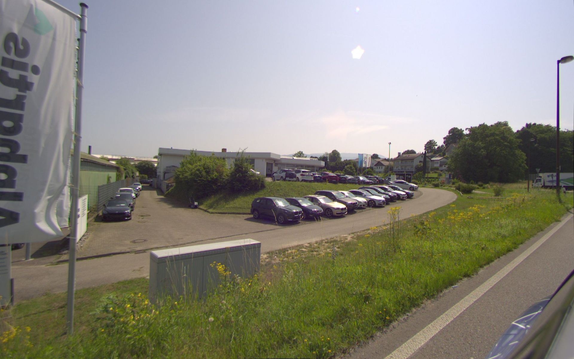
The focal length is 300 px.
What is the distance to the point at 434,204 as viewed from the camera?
101ft

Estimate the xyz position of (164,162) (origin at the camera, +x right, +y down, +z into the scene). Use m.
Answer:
(-25.78, -2.77, 64.33)

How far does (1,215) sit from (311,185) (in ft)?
97.9

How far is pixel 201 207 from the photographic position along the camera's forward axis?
28.5 meters

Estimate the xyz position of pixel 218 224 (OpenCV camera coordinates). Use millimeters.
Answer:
(-4347, 3177, 20101)

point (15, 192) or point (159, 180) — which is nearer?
point (15, 192)

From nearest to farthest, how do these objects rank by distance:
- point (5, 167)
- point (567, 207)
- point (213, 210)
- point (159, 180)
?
point (5, 167) → point (567, 207) → point (213, 210) → point (159, 180)

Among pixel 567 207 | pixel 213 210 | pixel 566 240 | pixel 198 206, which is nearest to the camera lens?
pixel 566 240

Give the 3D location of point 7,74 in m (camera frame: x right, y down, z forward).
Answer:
(-3.77, -1.33, 4.07)

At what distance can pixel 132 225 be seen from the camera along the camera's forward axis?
1935cm

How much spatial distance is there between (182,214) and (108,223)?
6.01 m

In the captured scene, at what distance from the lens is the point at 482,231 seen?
7.71 m

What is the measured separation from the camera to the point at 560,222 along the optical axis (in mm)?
10035

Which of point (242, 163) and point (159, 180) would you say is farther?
point (159, 180)

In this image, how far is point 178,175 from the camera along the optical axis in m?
38.1

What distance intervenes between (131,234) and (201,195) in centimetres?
1535

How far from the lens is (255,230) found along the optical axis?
18.4m

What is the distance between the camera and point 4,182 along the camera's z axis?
13.9ft

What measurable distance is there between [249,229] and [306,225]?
410 cm

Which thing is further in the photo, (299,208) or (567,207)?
(299,208)

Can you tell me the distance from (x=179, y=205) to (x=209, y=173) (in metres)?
4.52

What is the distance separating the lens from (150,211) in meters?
25.9

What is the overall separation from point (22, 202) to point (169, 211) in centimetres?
2327
